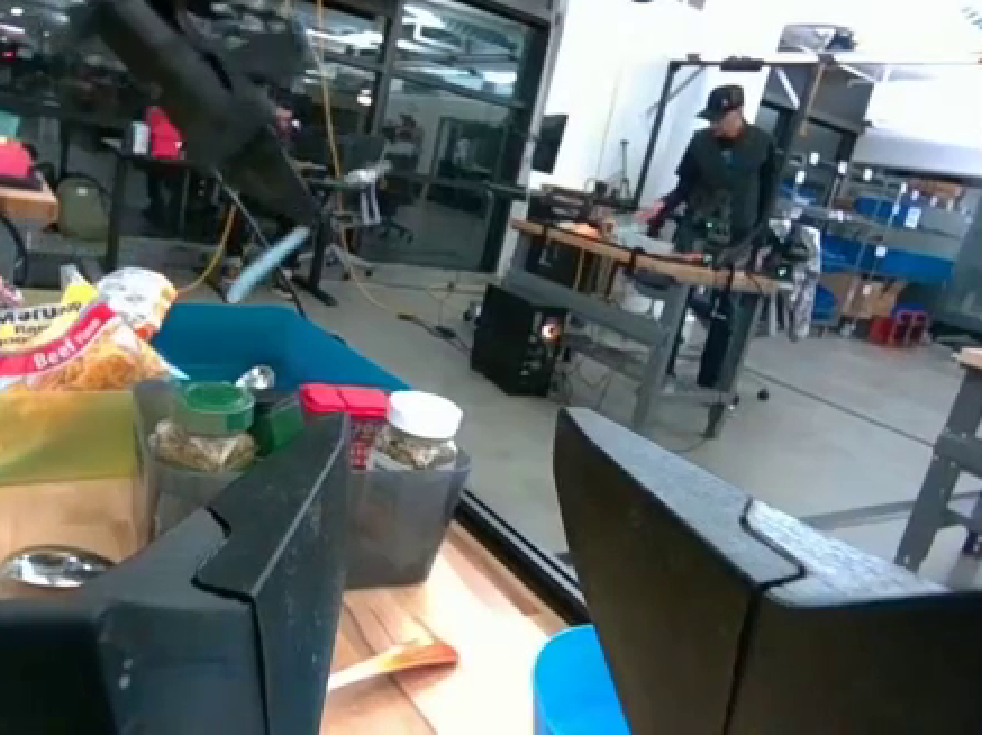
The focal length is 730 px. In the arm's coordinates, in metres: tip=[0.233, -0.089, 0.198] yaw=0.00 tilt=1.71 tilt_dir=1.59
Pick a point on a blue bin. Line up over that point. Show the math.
Blue bin: at (574, 691)
Spot straight below the gripper: below the picture
Error right in the picture: about 0.106 m
Error up in the picture: about 0.197 m
Picture right, in the arm's axes = (cos(yaw), sin(yaw)) = (cos(0.00), sin(0.00)) = (1.000, 0.000)
Picture up, in the arm's axes = (-sin(yaw), cos(yaw)) = (0.000, 1.000)
Move = error right * picture right + error up * picture up = 0.106 * (1.000, 0.000) + 0.197 * (0.000, 1.000) = (0.106, 0.197) m
Target = tip + move = (0.233, -0.089) + (0.106, 0.197) = (0.339, 0.108) m
Distance to move = sqrt(0.106^2 + 0.197^2) = 0.224 m
Already lined up (within 0.02 m)? 0.224 >= 0.02, so no
